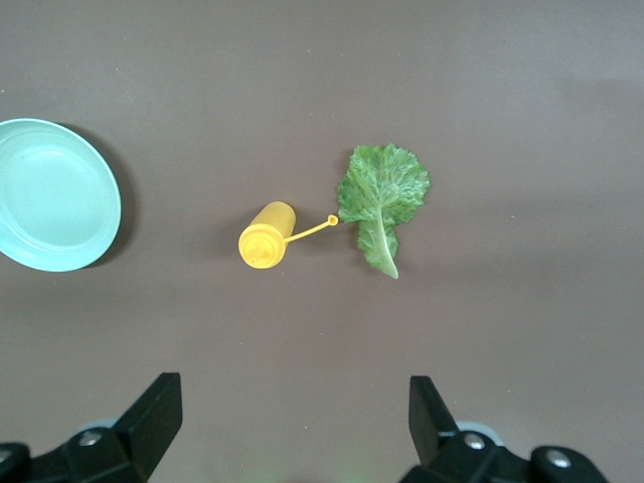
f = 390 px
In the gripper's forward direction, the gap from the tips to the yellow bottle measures 0.222 m.
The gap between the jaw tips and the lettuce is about 0.368 m.
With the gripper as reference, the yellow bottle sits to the left.
